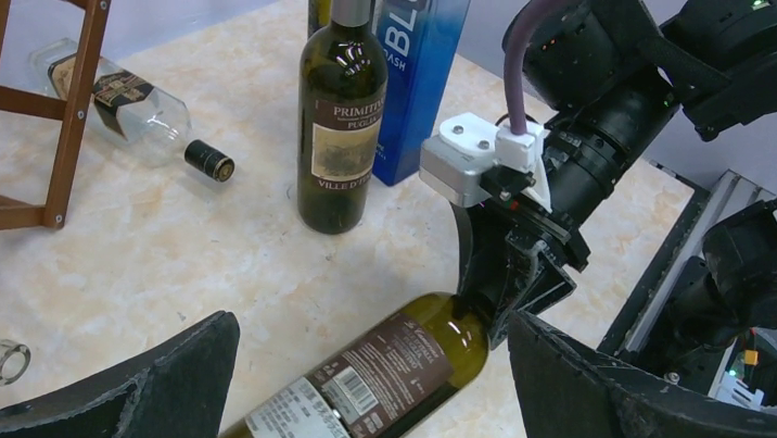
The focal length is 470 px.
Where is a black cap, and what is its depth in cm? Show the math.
Position in the image: (205, 158)
Edges: (187, 147), (231, 174)
Span in the image = √((231 − 187)² + (174 − 147)²) = 52 px
Real span ≈ 5.5 cm
Depth = focal length × real span / span in the image = 470 × 5.5 / 52 = 49.7 cm
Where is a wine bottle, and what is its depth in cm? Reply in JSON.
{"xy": [144, 116], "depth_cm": 49.3}
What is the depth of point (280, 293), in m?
0.462
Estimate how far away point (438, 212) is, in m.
0.553
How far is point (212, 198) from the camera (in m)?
0.521
